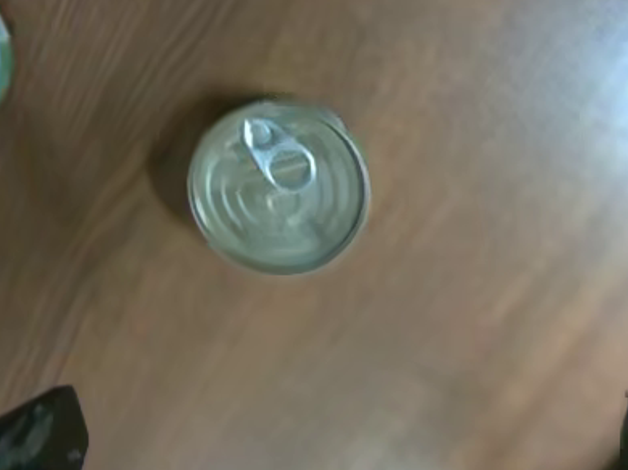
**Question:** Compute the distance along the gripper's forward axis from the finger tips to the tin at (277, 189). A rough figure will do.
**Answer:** Close to 14 cm.

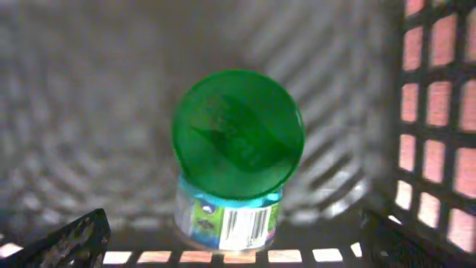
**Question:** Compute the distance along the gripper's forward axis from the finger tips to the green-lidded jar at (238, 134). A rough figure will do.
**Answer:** Close to 4 cm.

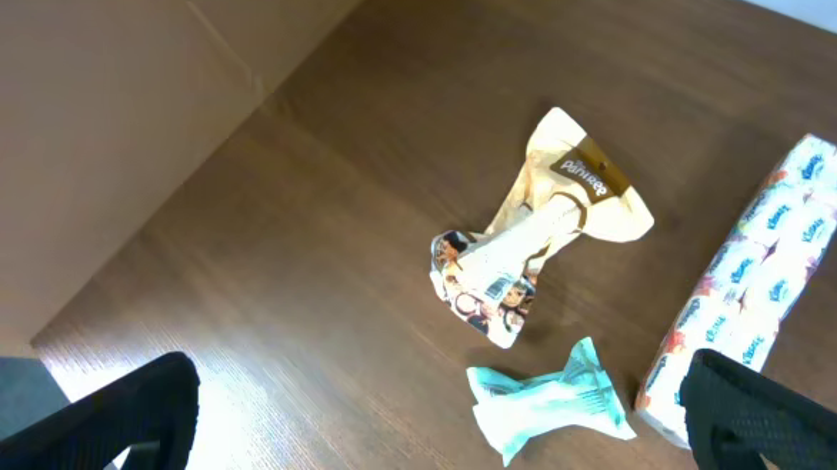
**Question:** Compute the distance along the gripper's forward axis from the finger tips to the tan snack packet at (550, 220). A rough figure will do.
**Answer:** Close to 31 cm.

